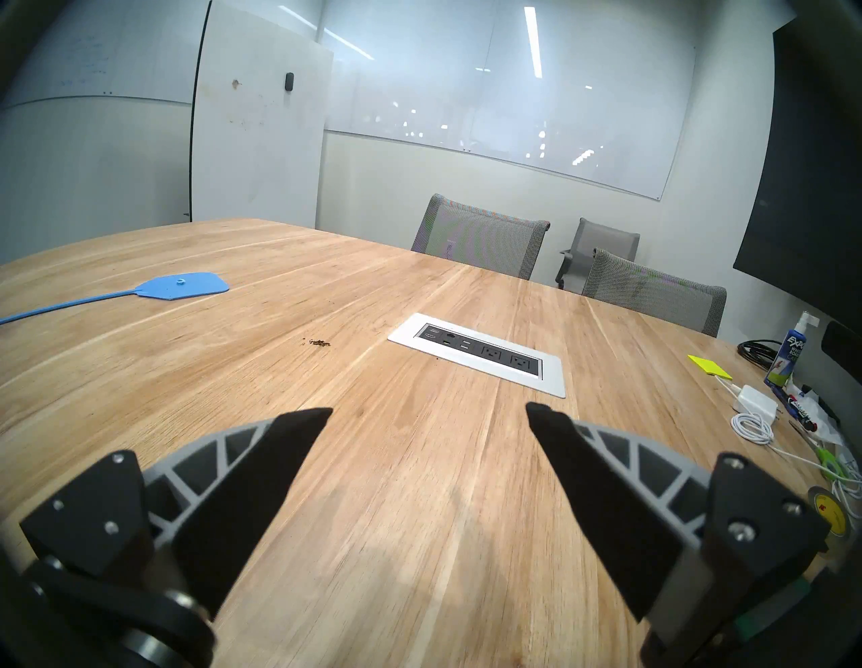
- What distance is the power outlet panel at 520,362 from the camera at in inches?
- 18.5 inches
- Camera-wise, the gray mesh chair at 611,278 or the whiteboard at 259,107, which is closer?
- the gray mesh chair
